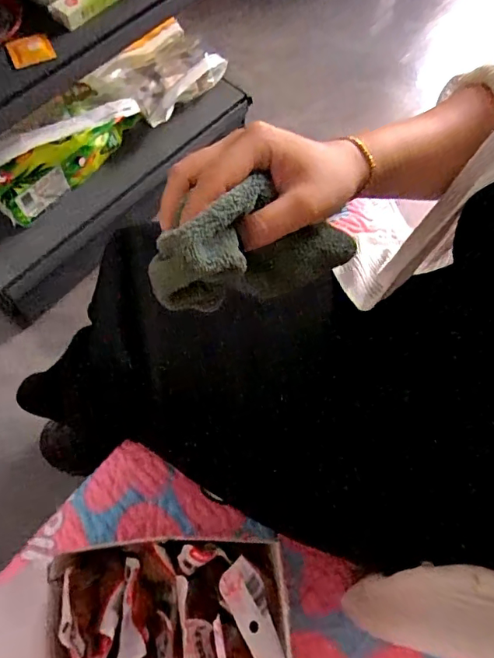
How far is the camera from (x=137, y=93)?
1050mm

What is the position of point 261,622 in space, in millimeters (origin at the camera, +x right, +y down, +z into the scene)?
(10, 213, 377)

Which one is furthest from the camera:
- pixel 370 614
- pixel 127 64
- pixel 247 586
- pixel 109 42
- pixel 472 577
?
pixel 127 64

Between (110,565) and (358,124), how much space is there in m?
1.569

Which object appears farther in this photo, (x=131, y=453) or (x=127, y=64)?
(x=127, y=64)

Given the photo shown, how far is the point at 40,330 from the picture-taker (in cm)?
103.7

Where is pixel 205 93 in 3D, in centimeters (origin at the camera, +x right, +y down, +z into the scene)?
(-9.1, -51.8, 104.0)

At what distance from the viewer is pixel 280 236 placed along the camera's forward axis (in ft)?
0.928

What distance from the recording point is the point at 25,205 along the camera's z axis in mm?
869

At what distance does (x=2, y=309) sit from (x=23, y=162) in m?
0.315

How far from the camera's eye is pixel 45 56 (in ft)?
2.342

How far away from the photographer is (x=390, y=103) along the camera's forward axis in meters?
1.676

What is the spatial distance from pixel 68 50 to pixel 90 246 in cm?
36.0

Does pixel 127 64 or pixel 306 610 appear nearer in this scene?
pixel 306 610

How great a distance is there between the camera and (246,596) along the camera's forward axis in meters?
0.380

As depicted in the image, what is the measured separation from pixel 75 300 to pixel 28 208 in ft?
0.742

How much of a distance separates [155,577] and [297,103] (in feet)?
4.725

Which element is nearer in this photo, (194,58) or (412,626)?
(412,626)

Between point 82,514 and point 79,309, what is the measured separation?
0.596m

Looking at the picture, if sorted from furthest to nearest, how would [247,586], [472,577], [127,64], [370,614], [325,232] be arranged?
[127,64], [370,614], [247,586], [472,577], [325,232]

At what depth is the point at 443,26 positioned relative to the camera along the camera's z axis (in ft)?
6.290

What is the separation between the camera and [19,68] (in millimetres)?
703

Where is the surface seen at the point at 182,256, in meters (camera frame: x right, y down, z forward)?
(-0.033, -0.038, 0.247)
